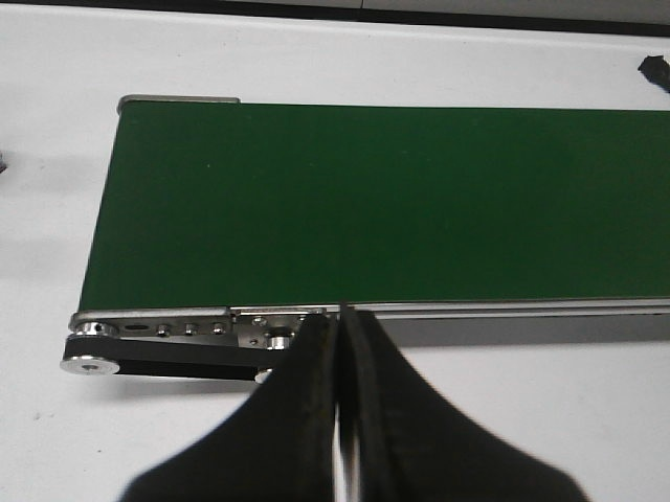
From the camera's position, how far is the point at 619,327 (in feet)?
1.21

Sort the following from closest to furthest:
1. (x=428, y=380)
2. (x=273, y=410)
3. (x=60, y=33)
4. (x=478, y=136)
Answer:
1. (x=273, y=410)
2. (x=428, y=380)
3. (x=478, y=136)
4. (x=60, y=33)

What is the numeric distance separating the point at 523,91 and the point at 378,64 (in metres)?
0.14

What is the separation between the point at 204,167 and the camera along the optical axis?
1.066ft

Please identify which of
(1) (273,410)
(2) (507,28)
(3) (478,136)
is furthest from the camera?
(2) (507,28)

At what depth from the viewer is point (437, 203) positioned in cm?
32.6

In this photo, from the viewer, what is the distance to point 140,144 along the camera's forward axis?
329 millimetres

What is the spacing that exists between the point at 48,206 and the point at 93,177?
0.04 m

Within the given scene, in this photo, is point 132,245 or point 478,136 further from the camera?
point 478,136

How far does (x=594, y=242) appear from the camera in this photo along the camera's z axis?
12.60 inches

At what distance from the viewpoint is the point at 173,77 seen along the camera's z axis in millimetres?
458

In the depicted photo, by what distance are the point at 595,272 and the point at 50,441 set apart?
13.07 inches

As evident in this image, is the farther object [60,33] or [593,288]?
[60,33]

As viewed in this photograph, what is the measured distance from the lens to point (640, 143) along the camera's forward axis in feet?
1.21

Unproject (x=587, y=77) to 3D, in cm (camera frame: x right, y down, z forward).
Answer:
(24.6, -14.6, 50.5)

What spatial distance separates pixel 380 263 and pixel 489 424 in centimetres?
12.7

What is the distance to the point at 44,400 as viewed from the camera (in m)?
0.31

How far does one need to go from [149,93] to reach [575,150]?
0.34 m

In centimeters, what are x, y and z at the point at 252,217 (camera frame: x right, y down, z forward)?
(-5.0, -0.7, 30.9)

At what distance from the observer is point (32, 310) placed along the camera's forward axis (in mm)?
336

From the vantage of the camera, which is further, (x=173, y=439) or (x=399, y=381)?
(x=173, y=439)

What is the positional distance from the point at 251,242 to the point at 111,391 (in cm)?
12.7

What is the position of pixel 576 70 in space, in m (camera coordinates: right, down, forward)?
(0.237, -0.155, 0.510)
